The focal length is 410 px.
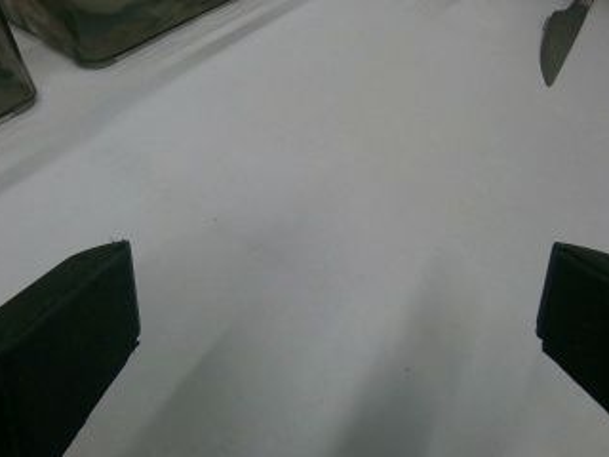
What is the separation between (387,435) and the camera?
0.376ft

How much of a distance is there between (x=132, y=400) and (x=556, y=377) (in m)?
0.129

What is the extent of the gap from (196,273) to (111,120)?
0.085 meters

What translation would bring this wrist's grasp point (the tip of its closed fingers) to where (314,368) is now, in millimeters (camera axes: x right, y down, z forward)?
(-5, 34, 10)

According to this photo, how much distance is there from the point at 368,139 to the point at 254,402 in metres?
0.122

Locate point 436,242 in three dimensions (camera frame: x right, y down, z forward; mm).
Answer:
(50, 5, 158)

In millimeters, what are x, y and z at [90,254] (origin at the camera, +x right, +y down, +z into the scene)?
(-40, 5, 77)

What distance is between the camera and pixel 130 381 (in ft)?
0.375

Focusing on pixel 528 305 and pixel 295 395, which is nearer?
pixel 295 395

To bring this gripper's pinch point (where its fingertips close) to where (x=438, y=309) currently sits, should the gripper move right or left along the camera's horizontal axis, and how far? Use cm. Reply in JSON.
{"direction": "right", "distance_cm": 3.7}

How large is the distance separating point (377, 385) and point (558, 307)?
5.8 cm

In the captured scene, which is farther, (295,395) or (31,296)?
(295,395)

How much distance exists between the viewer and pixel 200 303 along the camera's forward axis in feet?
0.429

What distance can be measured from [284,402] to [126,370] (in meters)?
0.046

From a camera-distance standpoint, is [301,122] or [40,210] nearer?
[40,210]

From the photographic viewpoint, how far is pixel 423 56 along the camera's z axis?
23.8 centimetres

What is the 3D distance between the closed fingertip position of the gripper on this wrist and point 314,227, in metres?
0.042

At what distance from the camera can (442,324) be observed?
0.451 ft

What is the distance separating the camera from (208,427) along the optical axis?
110 mm

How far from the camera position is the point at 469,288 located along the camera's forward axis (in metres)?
0.147

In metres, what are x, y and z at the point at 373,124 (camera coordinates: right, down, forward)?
(0.033, -0.049, 0.195)

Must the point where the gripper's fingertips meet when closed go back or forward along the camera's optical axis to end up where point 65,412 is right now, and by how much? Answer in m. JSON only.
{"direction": "back", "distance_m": 0.052}

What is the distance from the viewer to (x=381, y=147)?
0.609 feet

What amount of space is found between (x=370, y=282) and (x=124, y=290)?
0.087 m

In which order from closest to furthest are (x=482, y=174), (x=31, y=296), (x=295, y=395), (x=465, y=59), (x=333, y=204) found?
1. (x=31, y=296)
2. (x=295, y=395)
3. (x=333, y=204)
4. (x=482, y=174)
5. (x=465, y=59)

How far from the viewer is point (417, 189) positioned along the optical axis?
173mm

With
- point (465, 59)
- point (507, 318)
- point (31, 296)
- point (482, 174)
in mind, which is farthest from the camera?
point (465, 59)
